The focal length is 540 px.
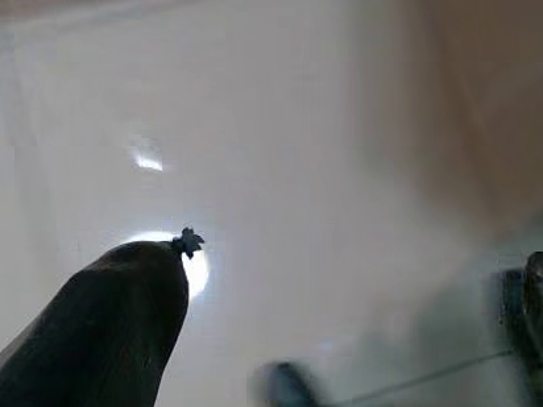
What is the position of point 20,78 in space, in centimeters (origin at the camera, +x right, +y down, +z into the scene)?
(-36.7, -18.3, 81.3)

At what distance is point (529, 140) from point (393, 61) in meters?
0.255

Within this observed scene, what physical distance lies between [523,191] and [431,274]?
0.207 m

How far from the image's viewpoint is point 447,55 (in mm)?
852

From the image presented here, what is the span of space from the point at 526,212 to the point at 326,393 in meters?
0.424

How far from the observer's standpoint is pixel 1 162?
0.784m

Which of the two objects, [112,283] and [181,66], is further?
[181,66]

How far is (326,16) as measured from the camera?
0.863 m

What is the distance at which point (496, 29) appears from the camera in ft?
2.806

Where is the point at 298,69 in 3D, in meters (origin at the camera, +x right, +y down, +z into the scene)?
(0.044, -0.214, 0.852)

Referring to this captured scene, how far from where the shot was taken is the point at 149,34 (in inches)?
33.21

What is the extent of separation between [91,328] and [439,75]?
864mm

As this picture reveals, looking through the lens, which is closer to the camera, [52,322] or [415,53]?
[52,322]

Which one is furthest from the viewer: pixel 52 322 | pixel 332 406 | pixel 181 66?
pixel 181 66

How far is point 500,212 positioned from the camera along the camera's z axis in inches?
32.19

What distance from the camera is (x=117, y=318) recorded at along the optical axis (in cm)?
7.2

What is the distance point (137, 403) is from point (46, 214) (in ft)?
2.450

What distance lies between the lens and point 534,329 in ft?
0.306

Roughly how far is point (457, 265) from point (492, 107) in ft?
0.870

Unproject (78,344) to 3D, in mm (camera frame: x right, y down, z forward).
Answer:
(-23, 17, 66)

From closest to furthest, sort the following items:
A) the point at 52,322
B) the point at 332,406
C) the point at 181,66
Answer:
the point at 52,322 < the point at 332,406 < the point at 181,66

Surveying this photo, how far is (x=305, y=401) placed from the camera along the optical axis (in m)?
0.587

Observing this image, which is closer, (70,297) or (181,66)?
(70,297)
